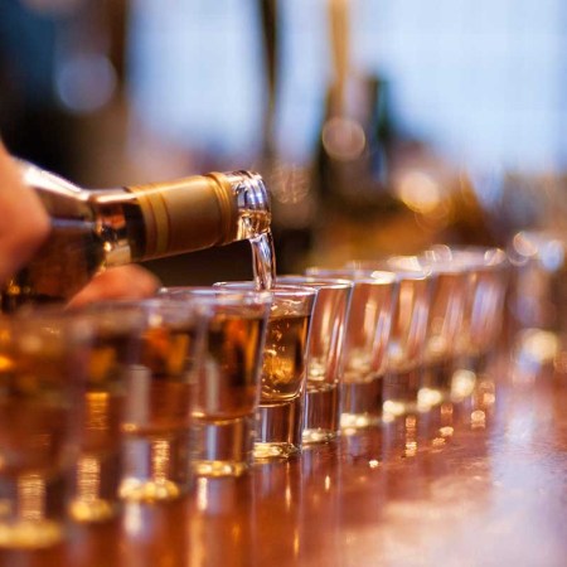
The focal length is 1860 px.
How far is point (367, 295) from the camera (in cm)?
84.6
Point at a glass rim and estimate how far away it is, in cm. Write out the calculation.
Location: (272, 290)
Endpoints: (213, 284), (316, 292)
Size in pixels = √((316 - 213)² + (292 - 284)²) = 103 px
Physical size ≈ 4.2 cm
Depth = focal length · physical size / size in pixels = 1860 · 4.2 / 103 = 75.8 cm
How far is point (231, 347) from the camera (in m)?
0.696
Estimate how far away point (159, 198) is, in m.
0.768
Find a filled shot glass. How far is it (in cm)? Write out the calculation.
Location: (105, 407)
Endpoints: (92, 521), (117, 304)
Size in pixels = √((117 - 92)² + (521 - 304)²) = 218 px
Physical size ≈ 7.4 cm
Depth = focal length · physical size / size in pixels = 1860 · 7.4 / 218 = 63.1 cm
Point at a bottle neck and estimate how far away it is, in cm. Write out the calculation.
Location: (200, 212)
Endpoints: (143, 222), (267, 200)
Size in pixels = √((267 - 143)² + (222 - 200)²) = 126 px
Physical size ≈ 5.3 cm
Depth = focal length · physical size / size in pixels = 1860 · 5.3 / 126 = 78.2 cm
